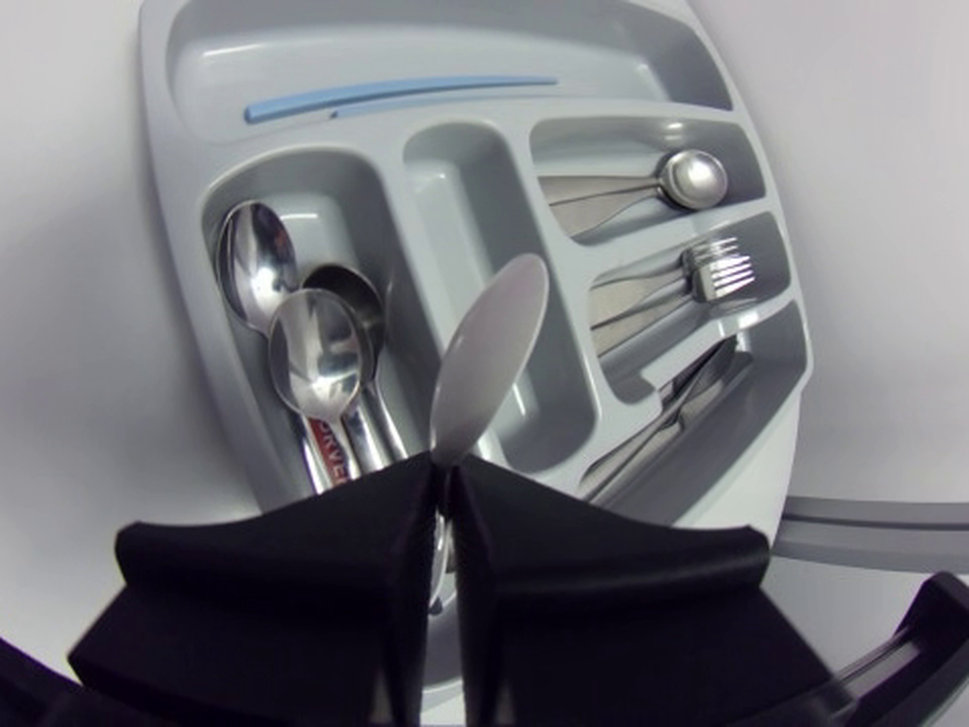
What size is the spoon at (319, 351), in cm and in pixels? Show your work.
True size: about 3.7 cm
Edges: (297, 411), (340, 298)
Size in pixels = sqrt((340 - 297)^2 + (411 - 298)^2) = 121 px
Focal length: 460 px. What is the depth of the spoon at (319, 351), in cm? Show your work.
Distance from the camera = focal length * true size / size in pixels = 460 * 3.7 / 121 = 14.1 cm
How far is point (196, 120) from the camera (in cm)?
14.1
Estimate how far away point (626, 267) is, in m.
0.238
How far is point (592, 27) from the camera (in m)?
0.232
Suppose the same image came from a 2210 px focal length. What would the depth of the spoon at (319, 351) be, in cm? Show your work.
Distance from the camera = focal length * true size / size in pixels = 2210 * 3.7 / 121 = 67.6 cm
